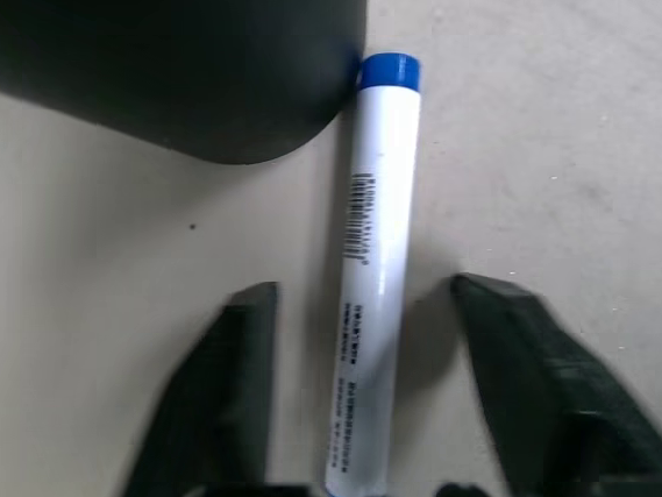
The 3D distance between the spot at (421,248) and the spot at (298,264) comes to 0.030 metres.
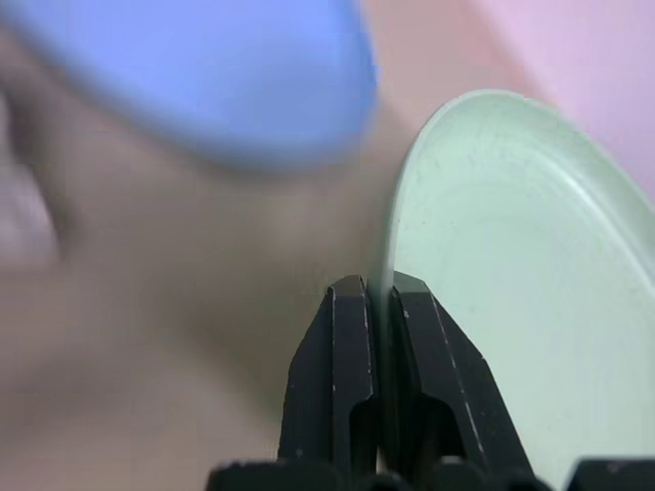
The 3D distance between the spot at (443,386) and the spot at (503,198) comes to 0.126 metres.
